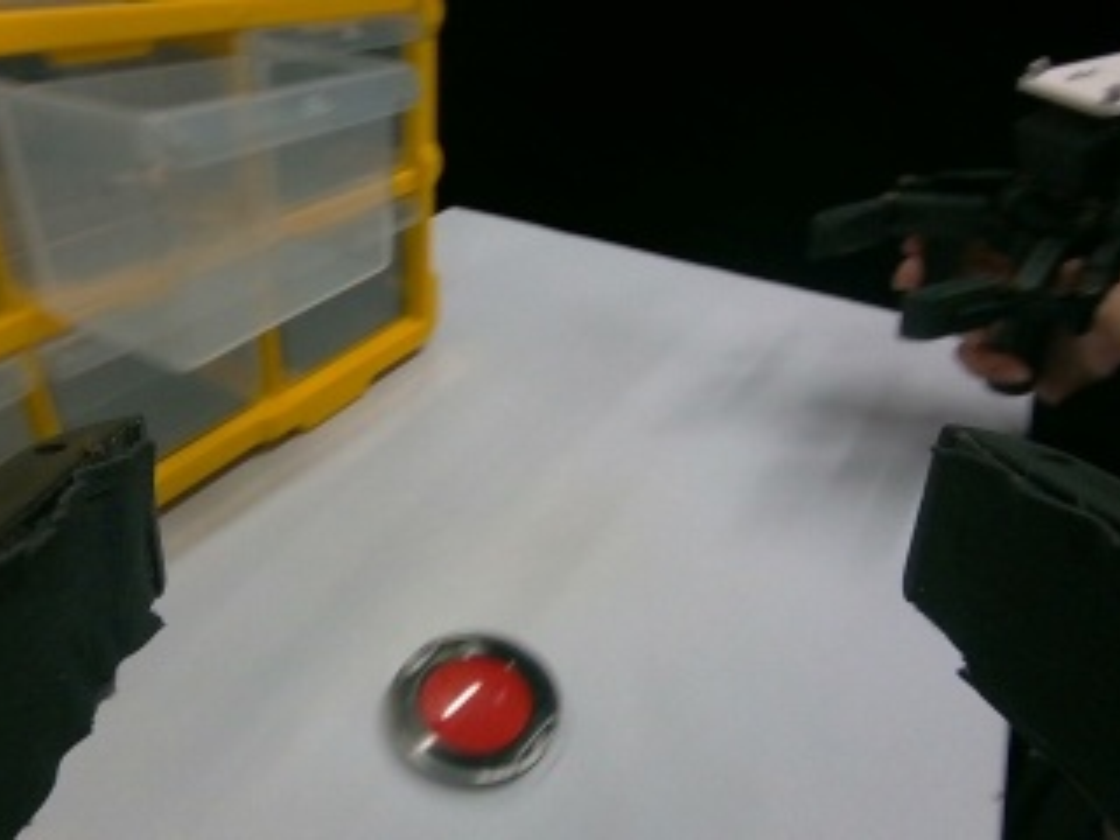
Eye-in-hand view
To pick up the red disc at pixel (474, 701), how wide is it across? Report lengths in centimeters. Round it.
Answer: Close to 4 cm.
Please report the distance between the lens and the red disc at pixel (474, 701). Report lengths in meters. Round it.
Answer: The camera is 0.28 m from the red disc at pixel (474, 701).
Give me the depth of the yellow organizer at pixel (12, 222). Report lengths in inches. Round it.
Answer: The depth is 10 in.
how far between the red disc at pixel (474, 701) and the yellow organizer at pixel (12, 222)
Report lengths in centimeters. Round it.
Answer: Looks like 23 cm.
